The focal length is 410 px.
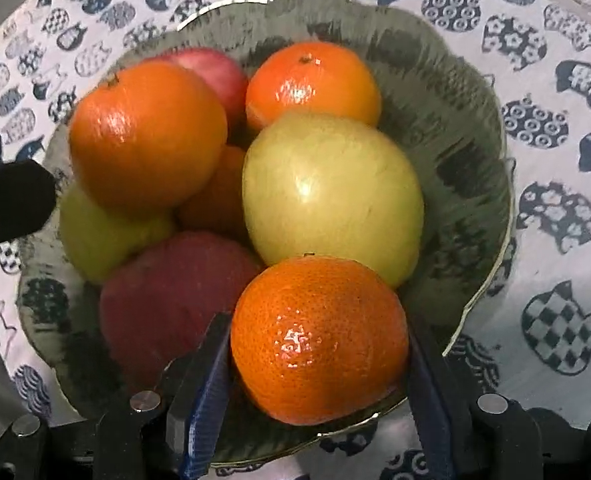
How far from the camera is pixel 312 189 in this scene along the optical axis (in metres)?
0.14

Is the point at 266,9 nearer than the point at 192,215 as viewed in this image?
No

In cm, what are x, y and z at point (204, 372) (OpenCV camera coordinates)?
(-2.1, 3.1, 9.1)

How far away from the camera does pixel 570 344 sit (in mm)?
141

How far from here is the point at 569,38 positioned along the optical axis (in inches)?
7.58

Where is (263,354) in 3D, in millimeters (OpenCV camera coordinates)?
(-8, 28, 97)

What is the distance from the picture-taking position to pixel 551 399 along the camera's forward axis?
137mm

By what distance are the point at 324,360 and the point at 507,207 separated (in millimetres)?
87

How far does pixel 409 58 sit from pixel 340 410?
17.3 cm

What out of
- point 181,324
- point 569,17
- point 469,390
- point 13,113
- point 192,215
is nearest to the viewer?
point 469,390

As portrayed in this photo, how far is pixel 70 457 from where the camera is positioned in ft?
0.22

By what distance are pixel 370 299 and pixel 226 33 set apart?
21.7 cm

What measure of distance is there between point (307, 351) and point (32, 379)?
0.19m

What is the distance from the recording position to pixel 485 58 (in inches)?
8.34

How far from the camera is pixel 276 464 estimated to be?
16.2cm

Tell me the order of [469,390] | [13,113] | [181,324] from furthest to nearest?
[13,113] > [181,324] > [469,390]

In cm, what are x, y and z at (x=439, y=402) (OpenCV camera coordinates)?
(3.0, 3.4, 7.8)

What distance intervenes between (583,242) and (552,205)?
0.93 inches

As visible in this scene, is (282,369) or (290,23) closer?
(282,369)

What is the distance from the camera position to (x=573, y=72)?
0.19 metres

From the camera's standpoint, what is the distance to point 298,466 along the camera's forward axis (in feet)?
0.52

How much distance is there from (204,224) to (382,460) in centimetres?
12.1
